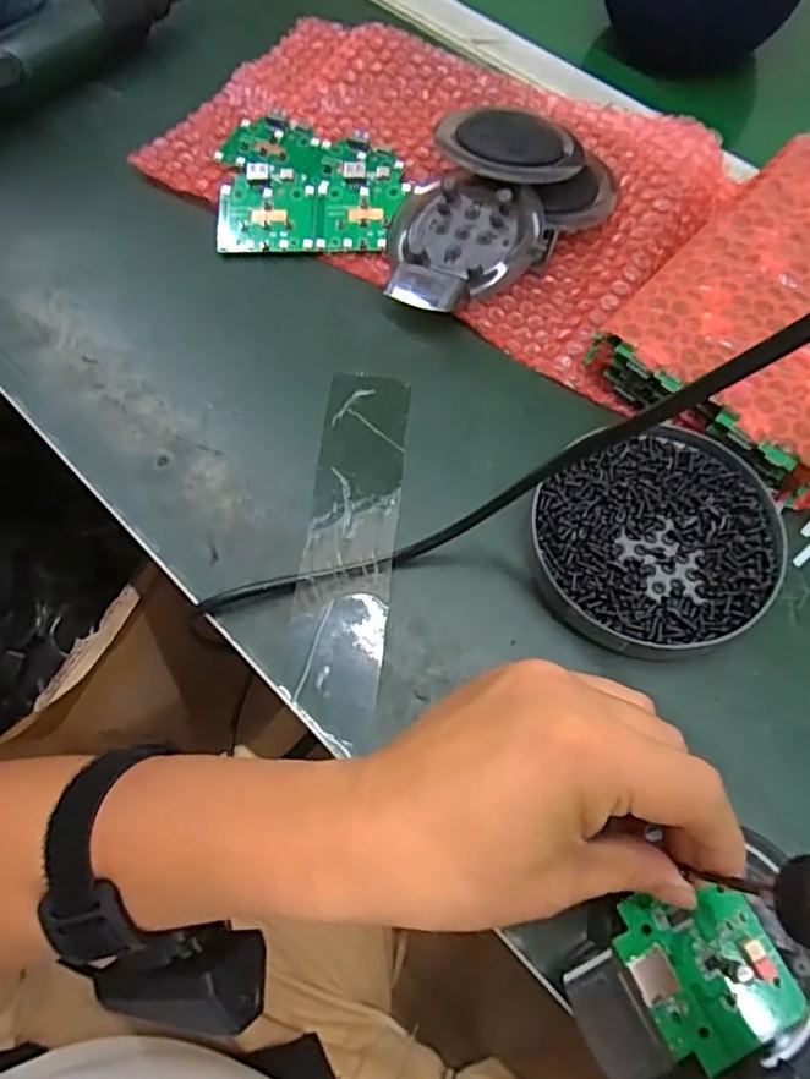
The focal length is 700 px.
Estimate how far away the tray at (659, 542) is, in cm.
33.2
